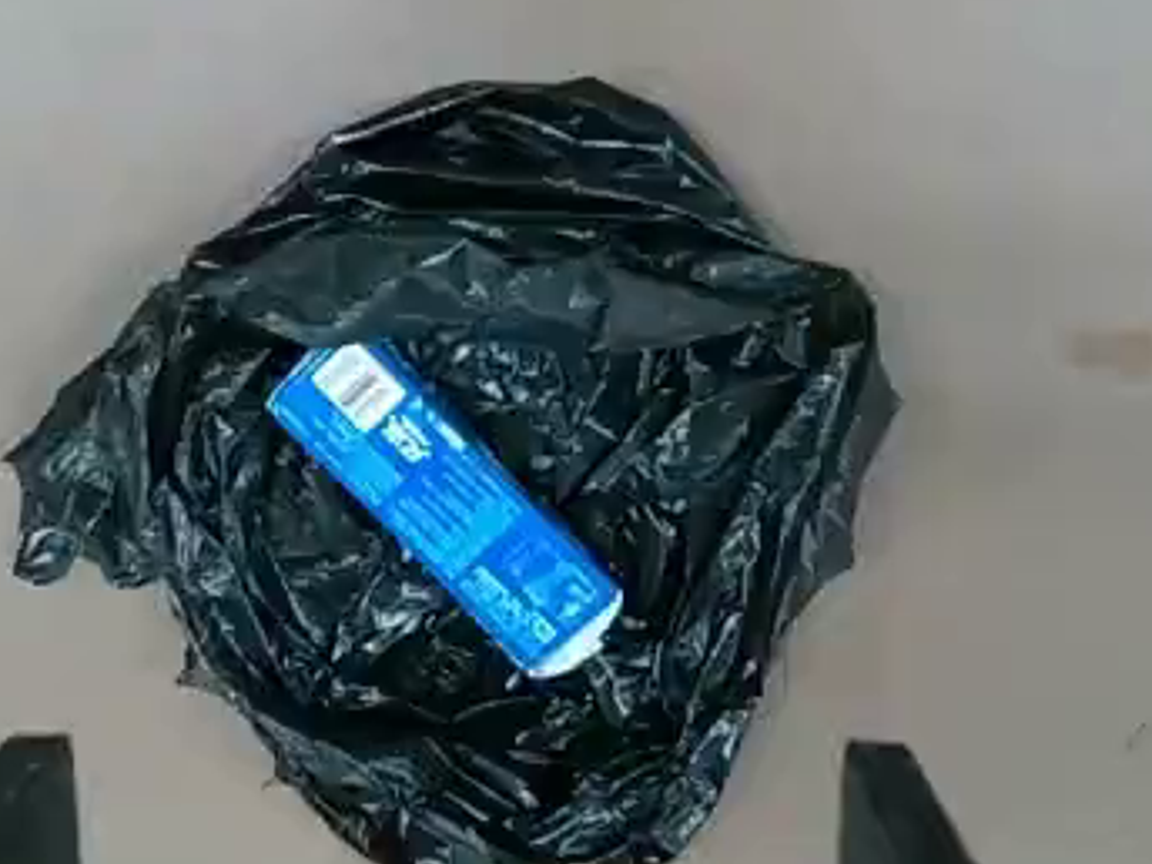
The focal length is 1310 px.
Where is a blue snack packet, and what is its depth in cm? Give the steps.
Location: (437, 504)
Opposite edges: (304, 355), (595, 651)
Size in pixels = sqrt((595 - 304)^2 + (651 - 355)^2) = 415 px
True size ≈ 18.9 cm
Depth = focal length * true size / size in pixels = 1310 * 18.9 / 415 = 59.7 cm
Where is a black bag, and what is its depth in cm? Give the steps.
Location: (433, 768)
Opposite edges: (266, 748), (732, 186)
Size in pixels = sqrt((732 - 266)^2 + (748 - 186)^2) = 730 px
True size ≈ 33.8 cm
Depth = focal length * true size / size in pixels = 1310 * 33.8 / 730 = 60.7 cm
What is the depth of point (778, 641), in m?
0.621
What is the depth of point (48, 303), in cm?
62.2
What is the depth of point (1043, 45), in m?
0.605
